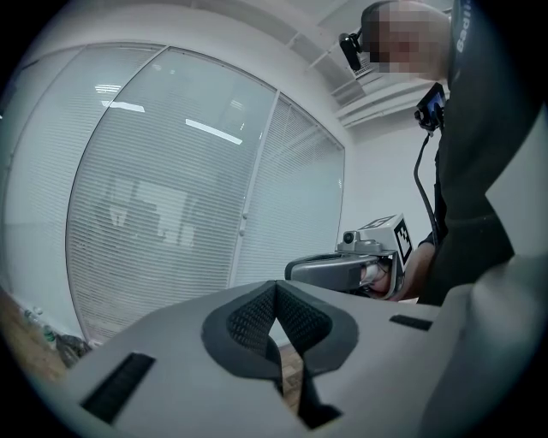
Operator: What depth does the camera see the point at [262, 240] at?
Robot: About 90.6 cm.
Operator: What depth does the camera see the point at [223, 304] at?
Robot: About 6.5 cm.
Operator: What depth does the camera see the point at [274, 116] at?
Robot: About 96.4 cm.
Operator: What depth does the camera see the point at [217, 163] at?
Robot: About 74.3 cm.
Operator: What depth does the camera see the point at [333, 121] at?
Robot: About 148.5 cm.
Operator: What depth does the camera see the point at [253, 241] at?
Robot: About 87.2 cm.
